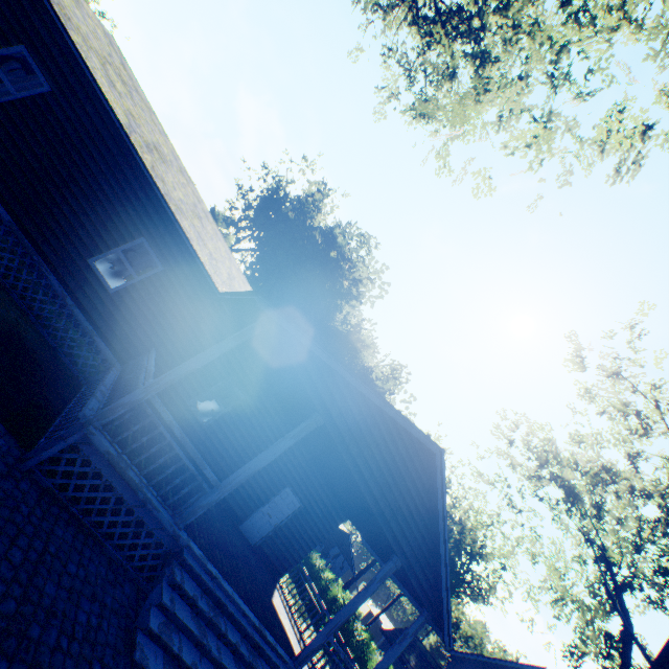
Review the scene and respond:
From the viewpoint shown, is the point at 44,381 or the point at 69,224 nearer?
the point at 44,381

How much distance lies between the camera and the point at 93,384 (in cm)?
936

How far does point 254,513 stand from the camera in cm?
1233

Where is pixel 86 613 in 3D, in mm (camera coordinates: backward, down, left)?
(-4617, 3845, 3427)

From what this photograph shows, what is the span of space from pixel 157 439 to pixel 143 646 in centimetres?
488

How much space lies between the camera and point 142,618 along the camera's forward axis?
17.6 ft

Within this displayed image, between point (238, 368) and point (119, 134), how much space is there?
7595mm

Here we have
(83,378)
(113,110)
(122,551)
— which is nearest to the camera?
(122,551)

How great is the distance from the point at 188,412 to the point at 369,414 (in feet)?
20.7

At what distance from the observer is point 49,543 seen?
4.77 m

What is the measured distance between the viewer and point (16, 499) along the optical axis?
15.4ft

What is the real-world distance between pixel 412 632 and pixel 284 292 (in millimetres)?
48281

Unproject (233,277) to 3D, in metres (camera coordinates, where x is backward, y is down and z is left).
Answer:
(-13.09, -2.23, 3.95)

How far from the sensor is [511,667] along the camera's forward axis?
25.6m

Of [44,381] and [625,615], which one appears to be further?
[625,615]

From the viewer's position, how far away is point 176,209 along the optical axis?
9.34 meters

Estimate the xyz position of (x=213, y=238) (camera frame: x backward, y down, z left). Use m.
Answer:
(-12.98, -3.71, 4.68)

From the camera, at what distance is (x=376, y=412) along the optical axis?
820 cm

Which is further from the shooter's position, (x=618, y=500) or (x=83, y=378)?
(x=618, y=500)

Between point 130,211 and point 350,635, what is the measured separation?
25939 millimetres

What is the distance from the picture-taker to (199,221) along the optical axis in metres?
11.8

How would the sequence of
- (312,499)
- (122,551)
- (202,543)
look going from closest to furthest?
(122,551), (202,543), (312,499)

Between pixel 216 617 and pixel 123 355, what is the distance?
7.16 metres
